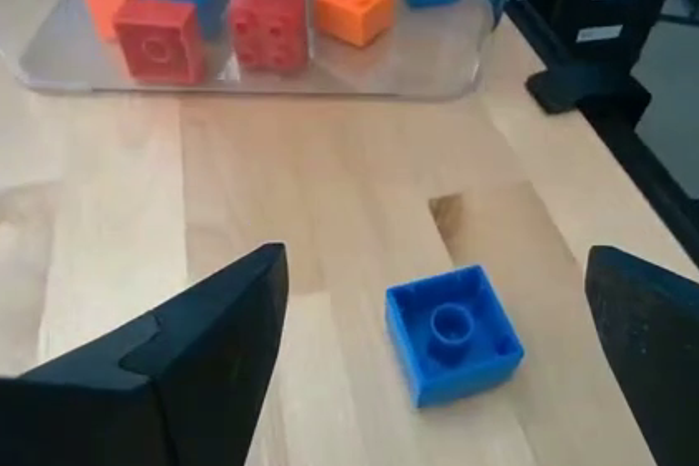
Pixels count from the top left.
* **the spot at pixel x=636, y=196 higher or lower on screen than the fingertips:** higher
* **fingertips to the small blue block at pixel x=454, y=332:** 0.062 metres
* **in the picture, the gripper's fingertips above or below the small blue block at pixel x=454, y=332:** above
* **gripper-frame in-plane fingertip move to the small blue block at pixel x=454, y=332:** right 0.010 metres, down 0.044 metres
